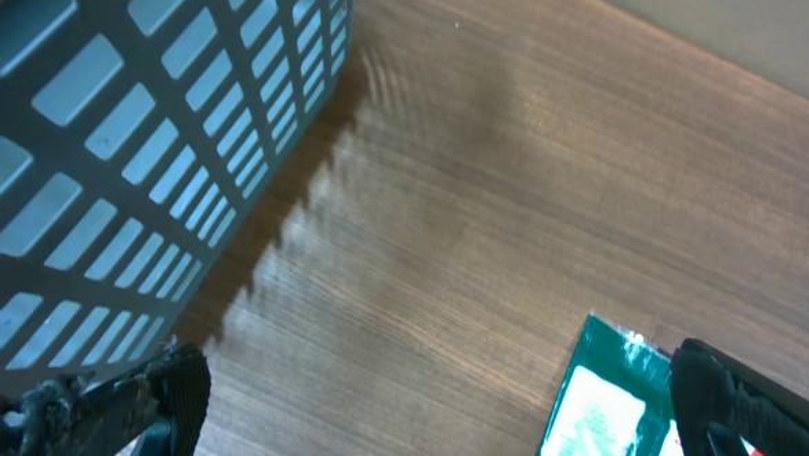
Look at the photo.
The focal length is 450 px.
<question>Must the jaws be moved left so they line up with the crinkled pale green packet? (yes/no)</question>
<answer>no</answer>
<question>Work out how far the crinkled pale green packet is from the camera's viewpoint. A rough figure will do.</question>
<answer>approx. 12 in</answer>
